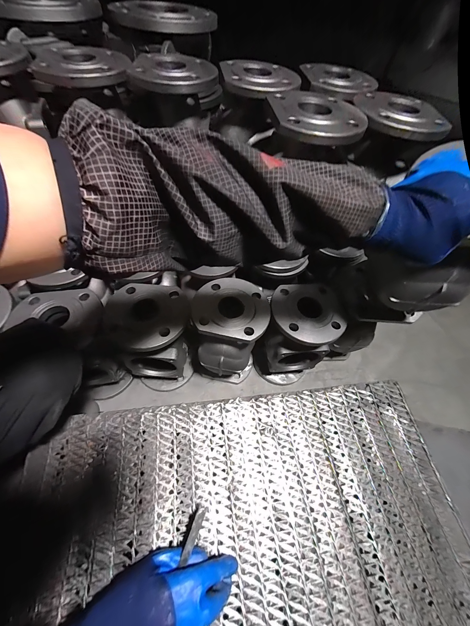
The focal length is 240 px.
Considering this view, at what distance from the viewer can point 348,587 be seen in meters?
0.35

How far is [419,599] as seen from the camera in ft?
1.14

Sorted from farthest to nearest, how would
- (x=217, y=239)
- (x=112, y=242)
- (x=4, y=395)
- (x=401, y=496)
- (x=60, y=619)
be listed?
(x=401, y=496)
(x=60, y=619)
(x=4, y=395)
(x=217, y=239)
(x=112, y=242)

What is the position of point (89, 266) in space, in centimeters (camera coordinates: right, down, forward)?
(-9.2, -3.0, 15.5)

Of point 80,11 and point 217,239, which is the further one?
point 80,11

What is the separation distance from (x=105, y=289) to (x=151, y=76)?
0.42 m

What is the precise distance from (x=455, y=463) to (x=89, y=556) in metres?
0.81

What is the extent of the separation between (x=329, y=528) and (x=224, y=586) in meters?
0.17

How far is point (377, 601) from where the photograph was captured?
1.131 feet

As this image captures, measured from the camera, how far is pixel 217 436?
0.44m

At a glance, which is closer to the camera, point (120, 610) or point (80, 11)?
point (120, 610)

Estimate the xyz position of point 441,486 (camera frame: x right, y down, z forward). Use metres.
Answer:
(0.356, 0.299, 0.421)

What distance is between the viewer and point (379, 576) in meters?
0.36

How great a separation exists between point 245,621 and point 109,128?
0.55 metres

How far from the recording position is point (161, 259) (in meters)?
0.18

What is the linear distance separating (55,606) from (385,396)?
1.961 feet

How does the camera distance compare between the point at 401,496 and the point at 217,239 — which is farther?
the point at 401,496

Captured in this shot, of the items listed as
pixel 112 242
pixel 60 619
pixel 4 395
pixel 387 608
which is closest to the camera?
pixel 112 242

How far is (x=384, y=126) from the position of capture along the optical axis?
1.208 feet

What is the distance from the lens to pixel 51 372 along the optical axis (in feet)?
0.97

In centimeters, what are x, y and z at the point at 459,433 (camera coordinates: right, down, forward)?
(59.9, 32.2, 65.2)

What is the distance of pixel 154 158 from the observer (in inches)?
5.92

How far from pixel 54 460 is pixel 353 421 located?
0.53m
